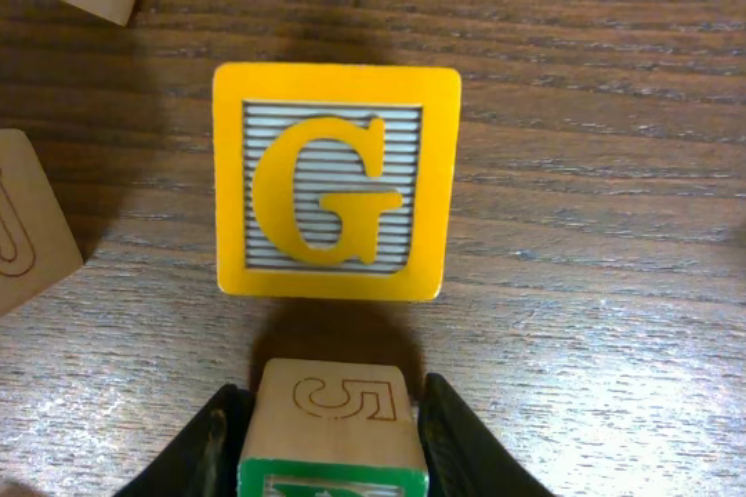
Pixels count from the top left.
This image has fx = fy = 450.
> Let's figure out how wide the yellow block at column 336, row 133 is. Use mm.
roughly 33mm
